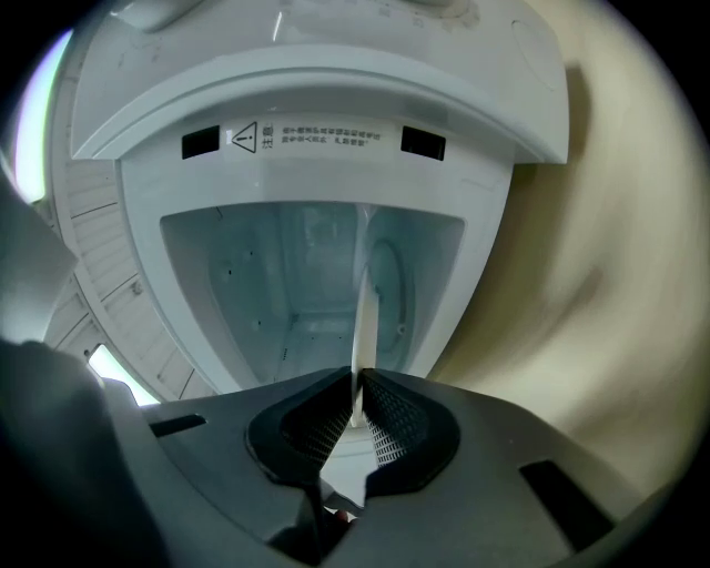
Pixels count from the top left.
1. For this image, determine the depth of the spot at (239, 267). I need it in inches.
7.4 in
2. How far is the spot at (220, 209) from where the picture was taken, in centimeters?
12.1 cm
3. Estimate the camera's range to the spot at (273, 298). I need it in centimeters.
31.2 cm
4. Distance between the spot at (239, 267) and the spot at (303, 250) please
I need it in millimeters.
162 mm
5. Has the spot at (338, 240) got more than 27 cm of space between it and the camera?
Yes
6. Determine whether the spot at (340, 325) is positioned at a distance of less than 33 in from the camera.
Yes
